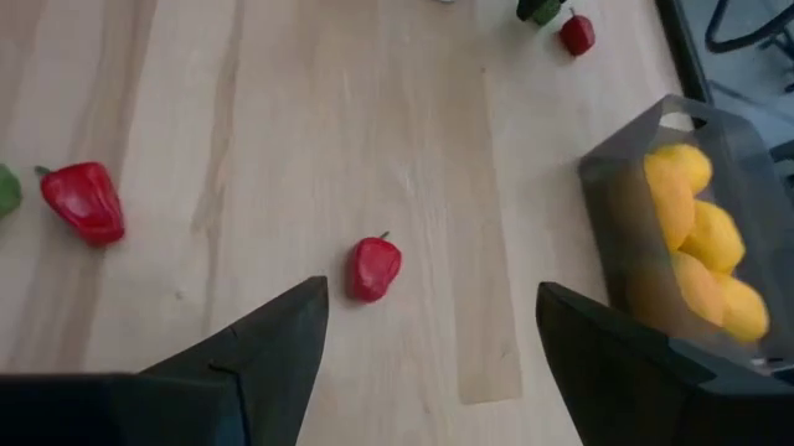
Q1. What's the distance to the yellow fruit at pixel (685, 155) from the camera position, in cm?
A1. 33.8 centimeters

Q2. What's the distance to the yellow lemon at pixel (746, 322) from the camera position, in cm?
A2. 30.2 centimeters

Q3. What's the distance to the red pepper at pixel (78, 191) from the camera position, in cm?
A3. 16.9 centimeters

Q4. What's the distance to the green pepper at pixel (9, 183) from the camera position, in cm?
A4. 16.8 centimeters

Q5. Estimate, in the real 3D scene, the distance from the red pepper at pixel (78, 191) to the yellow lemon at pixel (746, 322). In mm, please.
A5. 432 millimeters

